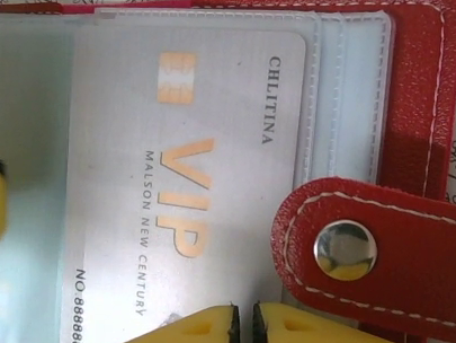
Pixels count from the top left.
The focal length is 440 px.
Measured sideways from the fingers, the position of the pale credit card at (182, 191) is 1.4 centimetres to the left.
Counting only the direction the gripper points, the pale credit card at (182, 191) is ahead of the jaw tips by 1.5 centimetres.
